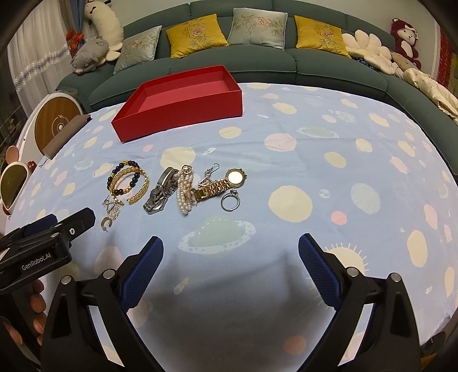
- Find the true width of the silver watch at (160, 192).
- Just about 2.1 centimetres.
- How far away from the viewer does the gold watch at (226, 183) sit?
- I'd say 19.8 centimetres.
- What's the z-distance of the silver watch at (160, 192) from the camera?
- That's 19.0 centimetres.
- From where this photo was taken, how far away is the empty red box?
- The camera is 26.3 centimetres from the empty red box.
